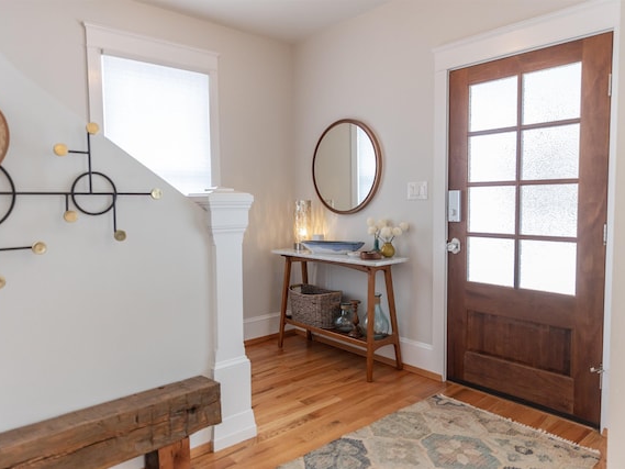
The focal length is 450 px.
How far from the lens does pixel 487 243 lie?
8.75ft

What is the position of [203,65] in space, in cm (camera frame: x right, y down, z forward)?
(-83, -128, 337)

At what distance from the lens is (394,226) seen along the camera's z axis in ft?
10.3

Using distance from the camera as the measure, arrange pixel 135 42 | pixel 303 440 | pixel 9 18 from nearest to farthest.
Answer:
pixel 303 440, pixel 9 18, pixel 135 42

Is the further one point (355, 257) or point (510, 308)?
point (355, 257)

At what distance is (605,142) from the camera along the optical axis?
2161mm

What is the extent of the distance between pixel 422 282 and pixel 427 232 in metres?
0.34

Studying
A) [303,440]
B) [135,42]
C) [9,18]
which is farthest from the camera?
[135,42]

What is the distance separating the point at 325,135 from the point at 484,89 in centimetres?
134

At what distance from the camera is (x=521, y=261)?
99.2 inches

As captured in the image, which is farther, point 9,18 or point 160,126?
point 160,126

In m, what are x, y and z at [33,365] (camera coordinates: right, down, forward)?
(-0.97, 0.45, 1.53)

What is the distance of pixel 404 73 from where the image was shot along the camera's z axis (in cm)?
304

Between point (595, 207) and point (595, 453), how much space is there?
1.14 metres

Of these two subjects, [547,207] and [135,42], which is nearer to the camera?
[547,207]

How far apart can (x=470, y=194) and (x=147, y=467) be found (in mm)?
2217

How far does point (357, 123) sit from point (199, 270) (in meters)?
1.89

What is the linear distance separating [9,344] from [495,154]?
8.21ft

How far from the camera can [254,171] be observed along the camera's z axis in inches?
147

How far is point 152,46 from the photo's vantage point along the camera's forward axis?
3085 mm

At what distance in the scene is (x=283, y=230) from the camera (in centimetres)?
395

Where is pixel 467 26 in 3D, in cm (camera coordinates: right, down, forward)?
(92, -124, 268)

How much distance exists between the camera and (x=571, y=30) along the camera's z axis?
7.33 feet
